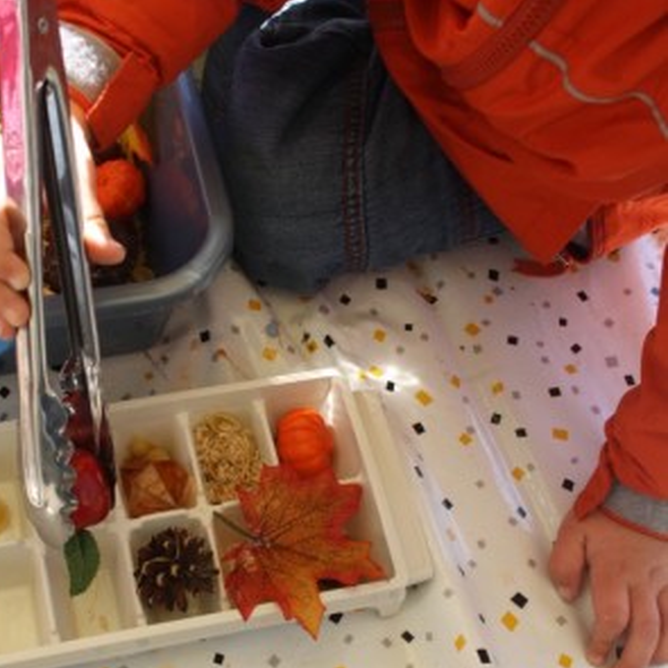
Q: How about the orange maple leaf at (295, 544), does it exceed 30 mm across?
A: yes
Q: How about the pine cone at (175, 569), does it exceed 60 mm across?
A: no
Q: the pine cone at (175, 569) or the small hand gripping tongs at (64, 232) nearer to camera
A: the small hand gripping tongs
